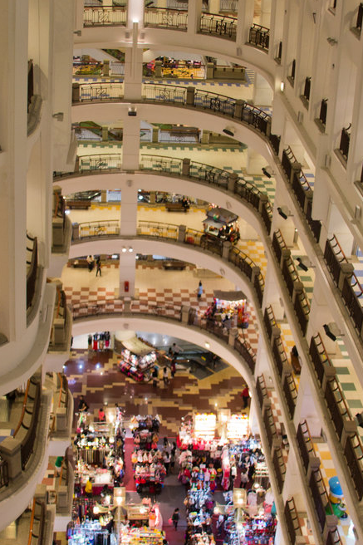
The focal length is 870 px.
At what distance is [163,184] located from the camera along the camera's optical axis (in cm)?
2606

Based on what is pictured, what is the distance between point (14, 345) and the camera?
391 inches

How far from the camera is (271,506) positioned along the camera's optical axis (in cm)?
2169

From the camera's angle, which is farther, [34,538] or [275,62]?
[275,62]

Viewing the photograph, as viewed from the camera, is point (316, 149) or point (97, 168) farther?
point (97, 168)

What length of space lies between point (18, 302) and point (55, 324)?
15.9 feet

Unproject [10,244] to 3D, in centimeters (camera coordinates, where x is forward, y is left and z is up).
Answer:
(923, 183, 30)

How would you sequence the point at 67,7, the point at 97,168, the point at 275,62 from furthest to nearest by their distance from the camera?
the point at 97,168
the point at 275,62
the point at 67,7

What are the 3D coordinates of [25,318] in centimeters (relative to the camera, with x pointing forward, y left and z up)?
(994, 179, -53)

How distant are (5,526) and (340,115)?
28.8 feet

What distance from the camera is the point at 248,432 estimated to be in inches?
934

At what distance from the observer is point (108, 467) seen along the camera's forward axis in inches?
893

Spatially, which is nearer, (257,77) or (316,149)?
(316,149)

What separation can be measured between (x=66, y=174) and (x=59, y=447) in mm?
11716

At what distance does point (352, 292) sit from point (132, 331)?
14.4m

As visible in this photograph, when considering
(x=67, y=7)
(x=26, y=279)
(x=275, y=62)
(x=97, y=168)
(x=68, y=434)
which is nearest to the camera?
(x=26, y=279)

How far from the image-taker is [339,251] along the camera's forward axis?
15748 millimetres

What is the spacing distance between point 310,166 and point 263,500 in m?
8.41

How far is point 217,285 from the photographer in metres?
28.4

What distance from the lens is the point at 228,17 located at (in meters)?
24.6

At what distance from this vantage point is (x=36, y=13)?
10.9m

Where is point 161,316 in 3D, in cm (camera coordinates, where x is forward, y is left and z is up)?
(2622, 60, -132)

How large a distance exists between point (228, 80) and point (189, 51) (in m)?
3.79
